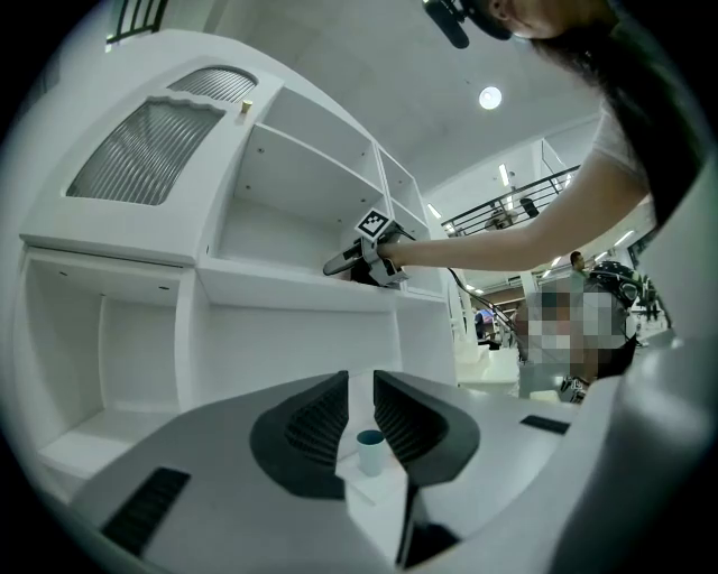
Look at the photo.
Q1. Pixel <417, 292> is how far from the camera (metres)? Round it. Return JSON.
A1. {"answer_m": 0.47}

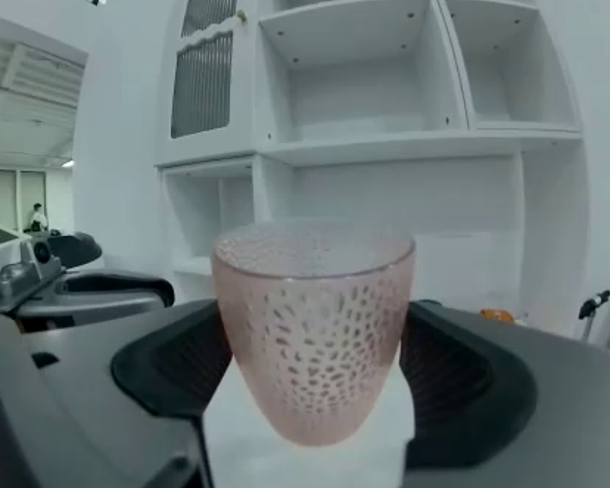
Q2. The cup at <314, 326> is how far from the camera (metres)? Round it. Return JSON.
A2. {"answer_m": 0.06}

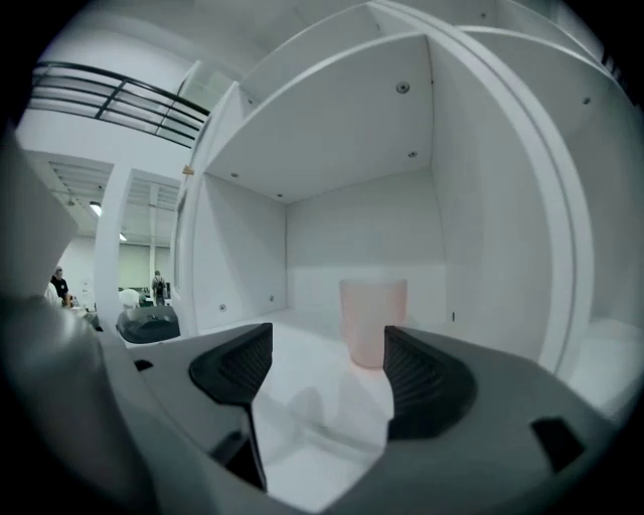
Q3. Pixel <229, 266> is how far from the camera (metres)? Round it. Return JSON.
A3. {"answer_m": 0.28}

